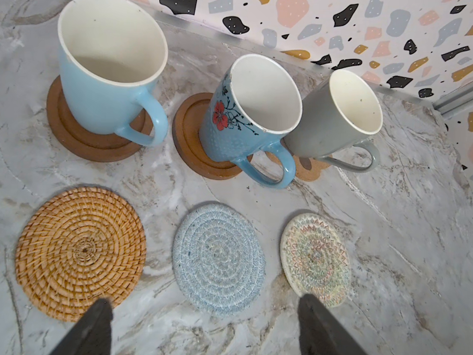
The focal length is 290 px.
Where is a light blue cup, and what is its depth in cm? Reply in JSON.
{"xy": [256, 106], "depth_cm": 31.4}
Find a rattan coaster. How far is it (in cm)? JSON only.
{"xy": [81, 245], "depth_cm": 25.8}
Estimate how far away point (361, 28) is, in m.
0.494
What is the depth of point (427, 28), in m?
0.499
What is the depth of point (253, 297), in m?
0.303
